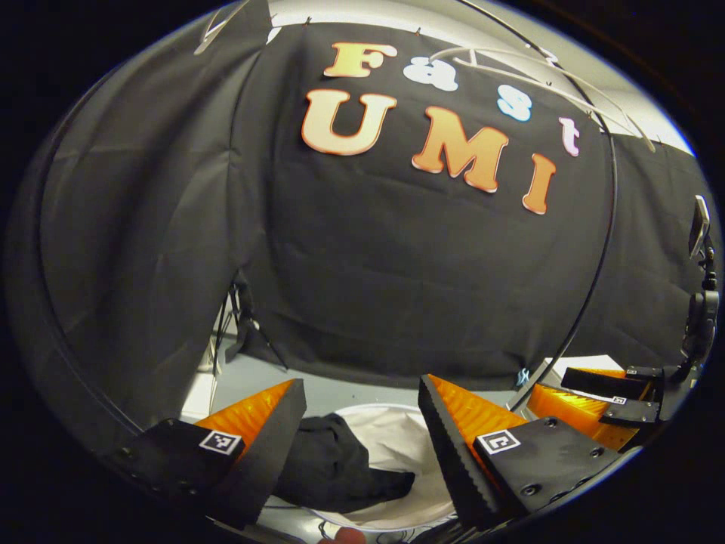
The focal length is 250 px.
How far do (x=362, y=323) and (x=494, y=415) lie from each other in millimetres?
893

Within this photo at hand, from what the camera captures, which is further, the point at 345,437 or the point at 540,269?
the point at 540,269

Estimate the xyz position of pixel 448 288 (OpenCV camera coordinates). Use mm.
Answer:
(338, 72, 909)

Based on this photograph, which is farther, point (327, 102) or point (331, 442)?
point (327, 102)

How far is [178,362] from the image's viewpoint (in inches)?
25.20

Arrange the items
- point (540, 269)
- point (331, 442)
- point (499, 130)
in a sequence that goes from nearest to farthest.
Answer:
point (331, 442), point (499, 130), point (540, 269)

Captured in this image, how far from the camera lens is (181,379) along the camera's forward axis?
0.642 m

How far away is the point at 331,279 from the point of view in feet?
3.012

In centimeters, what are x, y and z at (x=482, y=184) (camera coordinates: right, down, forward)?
(44.0, -36.5, 75.7)

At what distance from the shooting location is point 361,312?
94.6cm

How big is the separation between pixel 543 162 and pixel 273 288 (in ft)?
4.163

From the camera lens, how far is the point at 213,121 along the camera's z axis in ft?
1.765

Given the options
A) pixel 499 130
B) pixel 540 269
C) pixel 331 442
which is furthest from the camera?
pixel 540 269

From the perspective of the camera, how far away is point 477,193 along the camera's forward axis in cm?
77.0

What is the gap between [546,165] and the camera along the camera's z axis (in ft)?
2.183

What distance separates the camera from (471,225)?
0.820m

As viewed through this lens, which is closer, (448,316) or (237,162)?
(237,162)

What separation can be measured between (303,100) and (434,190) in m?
0.612

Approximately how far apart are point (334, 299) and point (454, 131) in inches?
33.27

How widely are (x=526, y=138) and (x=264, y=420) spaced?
3.580ft

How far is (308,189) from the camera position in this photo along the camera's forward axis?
80.8 cm

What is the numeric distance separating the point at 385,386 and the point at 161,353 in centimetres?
93.1

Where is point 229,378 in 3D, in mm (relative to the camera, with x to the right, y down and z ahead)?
(-578, 521, 838)
